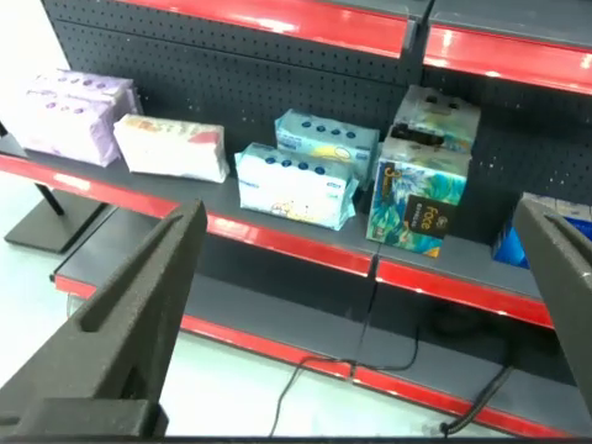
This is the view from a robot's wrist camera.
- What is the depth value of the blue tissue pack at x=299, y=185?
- 27.5in
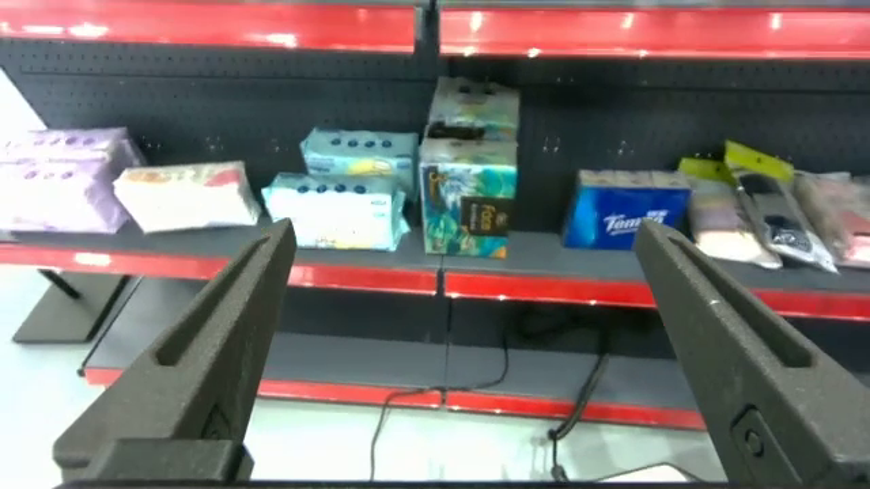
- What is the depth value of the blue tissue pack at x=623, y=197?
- 25.7in
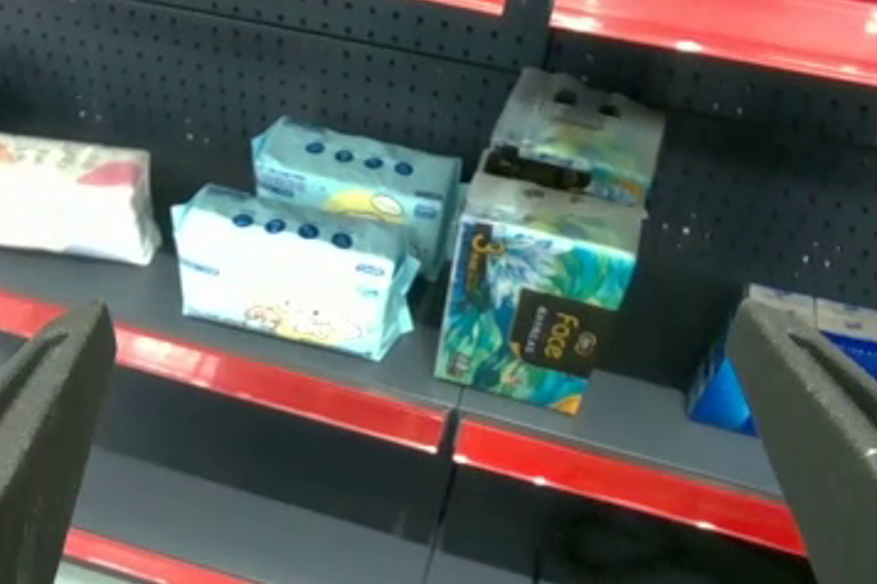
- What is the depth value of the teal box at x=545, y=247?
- 23.3in
